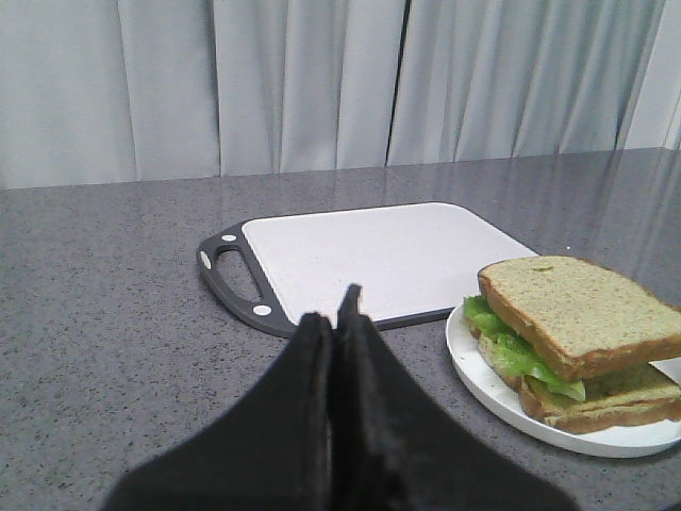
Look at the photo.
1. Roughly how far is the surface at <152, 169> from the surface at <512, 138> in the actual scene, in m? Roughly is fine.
It comes to 0.63 m.
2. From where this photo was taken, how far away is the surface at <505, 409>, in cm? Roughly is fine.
Depth: 34 cm.
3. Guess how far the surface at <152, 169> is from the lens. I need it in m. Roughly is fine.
0.74 m.
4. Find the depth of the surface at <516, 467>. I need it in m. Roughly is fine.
Close to 0.06 m.
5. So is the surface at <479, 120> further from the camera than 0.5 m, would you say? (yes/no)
yes
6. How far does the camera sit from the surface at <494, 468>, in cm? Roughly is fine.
6 cm, roughly.
